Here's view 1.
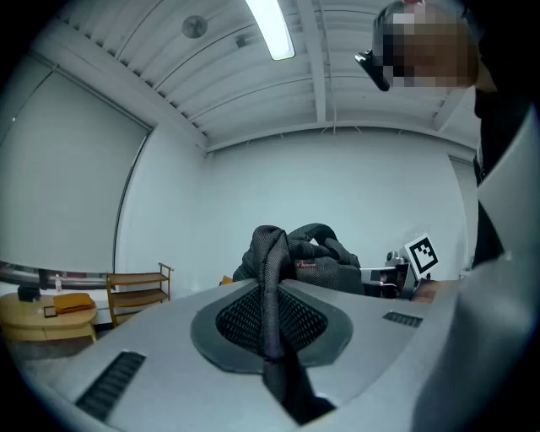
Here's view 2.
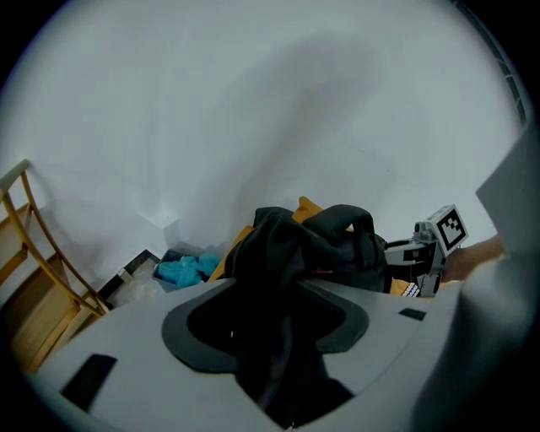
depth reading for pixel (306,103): 1.0 feet
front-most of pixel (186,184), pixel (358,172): pixel (358,172)
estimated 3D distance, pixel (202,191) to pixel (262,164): 0.9 feet
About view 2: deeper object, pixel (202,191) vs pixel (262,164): pixel (202,191)
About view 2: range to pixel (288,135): 1.2 feet
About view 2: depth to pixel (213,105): 1.1 feet
